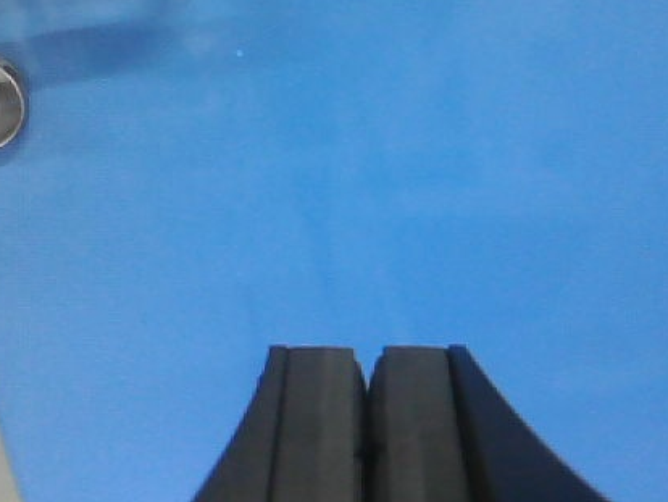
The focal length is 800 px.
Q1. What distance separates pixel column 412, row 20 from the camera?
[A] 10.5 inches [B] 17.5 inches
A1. [B]

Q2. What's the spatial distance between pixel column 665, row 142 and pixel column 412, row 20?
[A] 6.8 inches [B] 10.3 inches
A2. [A]

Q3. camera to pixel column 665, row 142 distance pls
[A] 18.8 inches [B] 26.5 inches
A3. [A]

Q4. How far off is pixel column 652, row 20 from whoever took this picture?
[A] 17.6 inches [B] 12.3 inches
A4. [A]

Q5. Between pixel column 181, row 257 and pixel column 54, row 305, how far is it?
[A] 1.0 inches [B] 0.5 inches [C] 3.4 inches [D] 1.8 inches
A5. [C]

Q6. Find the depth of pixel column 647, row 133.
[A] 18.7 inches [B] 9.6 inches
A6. [A]

